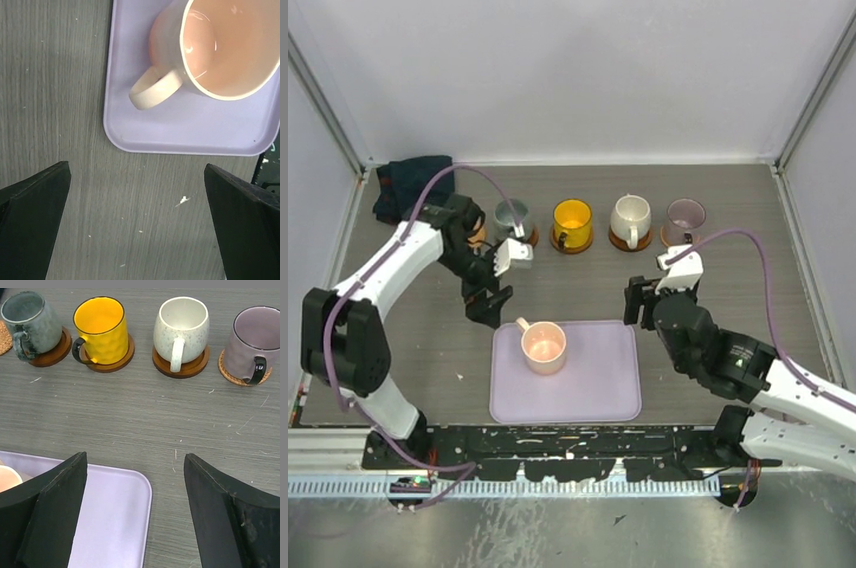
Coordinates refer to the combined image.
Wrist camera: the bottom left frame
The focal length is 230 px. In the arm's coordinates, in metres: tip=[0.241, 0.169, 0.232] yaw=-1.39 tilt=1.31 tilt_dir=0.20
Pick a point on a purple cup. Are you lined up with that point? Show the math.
Purple cup: at (258, 340)
Spot straight below the gripper: (150, 502)
Gap right in the picture ≈ 0.194 m
Gap up in the picture ≈ 0.256 m
Picture right, in the arm's axes = (cos(yaw), sin(yaw)) = (cos(-1.39), sin(-1.39)) = (0.180, -0.984)
Picture up, in the arm's axes = (-sin(yaw), cos(yaw)) = (0.984, 0.180)
Move = gap right × picture right + gap up × picture up = 0.194 × (0.180, -0.984) + 0.256 × (0.984, 0.180) = (0.287, -0.145) m
Target = tip + move = (0.241, 0.169) + (0.287, -0.145) = (0.528, 0.024) m
Length of the move = √(0.287² + (-0.145)²) = 0.322 m
Lined up (within 0.02 m)? 0.322 ≥ 0.02, so no
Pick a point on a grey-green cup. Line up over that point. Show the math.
Grey-green cup: at (29, 323)
Spot straight below the gripper: (150, 502)
Gap right in the picture ≈ -0.197 m
Gap up in the picture ≈ 0.286 m
Picture right, in the arm's axes = (cos(yaw), sin(yaw)) = (cos(-1.39), sin(-1.39)) = (0.180, -0.984)
Picture up, in the arm's axes = (-sin(yaw), cos(yaw)) = (0.984, 0.180)
Move = gap right × picture right + gap up × picture up = -0.197 × (0.180, -0.984) + 0.286 × (0.984, 0.180) = (0.246, 0.245) m
Target = tip + move = (0.241, 0.169) + (0.246, 0.245) = (0.487, 0.414) m
Length of the move = √(0.246² + 0.245²) = 0.347 m
Lined up before the move (within 0.02 m)? 0.347 ≥ 0.02, so no
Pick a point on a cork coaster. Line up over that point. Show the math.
Cork coaster: at (233, 379)
Spot straight below the gripper: (150, 502)
Gap right in the picture ≈ 0.156 m
Gap up in the picture ≈ 0.209 m
Picture right, in the arm's axes = (cos(yaw), sin(yaw)) = (cos(-1.39), sin(-1.39)) = (0.180, -0.984)
Picture up, in the arm's axes = (-sin(yaw), cos(yaw)) = (0.984, 0.180)
Move = gap right × picture right + gap up × picture up = 0.156 × (0.180, -0.984) + 0.209 × (0.984, 0.180) = (0.234, -0.116) m
Target = tip + move = (0.241, 0.169) + (0.234, -0.116) = (0.475, 0.053) m
Length of the move = √(0.234² + (-0.116)²) = 0.261 m
Lined up before the move (within 0.02 m)? 0.261 ≥ 0.02, so no
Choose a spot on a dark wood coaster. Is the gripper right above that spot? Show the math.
Dark wood coaster: at (52, 351)
Spot straight below the gripper: (150, 502)
Gap right in the picture ≈ -0.192 m
Gap up in the picture ≈ 0.297 m
Picture right, in the arm's axes = (cos(yaw), sin(yaw)) = (cos(-1.39), sin(-1.39)) = (0.180, -0.984)
Picture up, in the arm's axes = (-sin(yaw), cos(yaw)) = (0.984, 0.180)
Move = gap right × picture right + gap up × picture up = -0.192 × (0.180, -0.984) + 0.297 × (0.984, 0.180) = (0.258, 0.242) m
Target = tip + move = (0.241, 0.169) + (0.258, 0.242) = (0.499, 0.411) m
Length of the move = √(0.258² + 0.242²) = 0.354 m
Lined up (within 0.02 m)? 0.354 ≥ 0.02, so no
